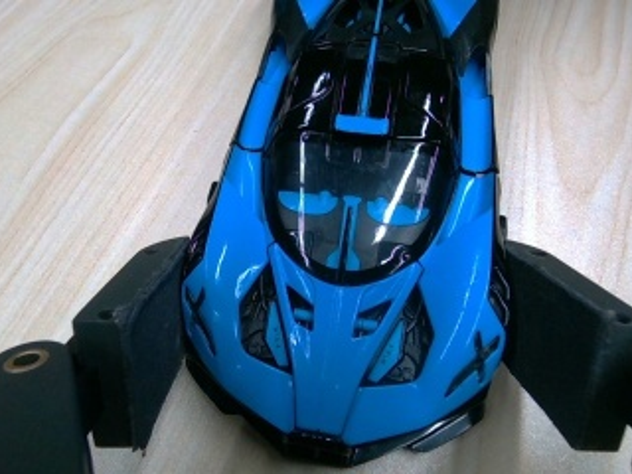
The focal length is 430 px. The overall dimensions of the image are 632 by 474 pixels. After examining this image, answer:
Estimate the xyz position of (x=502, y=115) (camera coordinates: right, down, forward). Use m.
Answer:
(0.059, -0.039, 0.138)

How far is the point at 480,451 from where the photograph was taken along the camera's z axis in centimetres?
9.3

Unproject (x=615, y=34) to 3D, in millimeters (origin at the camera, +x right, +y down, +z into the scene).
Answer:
(106, -72, 155)

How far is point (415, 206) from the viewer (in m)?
0.083

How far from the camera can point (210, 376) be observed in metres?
0.078

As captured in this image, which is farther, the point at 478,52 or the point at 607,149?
the point at 607,149

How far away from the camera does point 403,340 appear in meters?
0.075

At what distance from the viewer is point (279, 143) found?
0.088m

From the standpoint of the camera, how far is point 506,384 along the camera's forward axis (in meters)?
0.100

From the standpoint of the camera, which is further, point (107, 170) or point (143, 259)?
point (107, 170)

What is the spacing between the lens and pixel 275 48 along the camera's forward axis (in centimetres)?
10.1

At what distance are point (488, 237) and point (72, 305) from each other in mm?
103

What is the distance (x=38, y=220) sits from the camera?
12.4 centimetres

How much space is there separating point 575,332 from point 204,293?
0.062m

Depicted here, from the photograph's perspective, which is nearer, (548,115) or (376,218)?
(376,218)

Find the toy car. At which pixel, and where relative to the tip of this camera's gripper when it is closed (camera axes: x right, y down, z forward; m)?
(356, 245), offset (0.002, -0.006, -0.034)

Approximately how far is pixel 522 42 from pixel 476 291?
0.119 m
